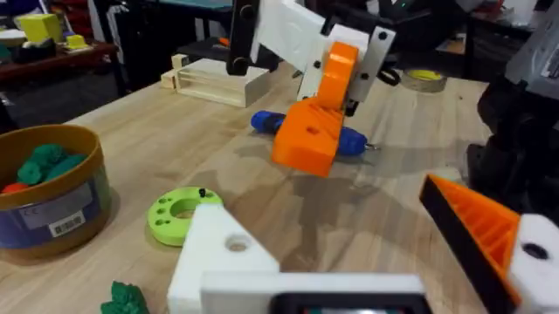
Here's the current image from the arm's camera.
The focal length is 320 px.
### Tell me the distance from the viewpoint to the point at 333,78. (Unit: inches)
9.1

### What is the distance between the camera and the point at 535,61 (inches)?
13.0

### Depth to the point at 416,100, please. (Unit: inches)
28.7

### I want to know how far the point at 428,172 is from the camera. (Unit: inches)
19.5

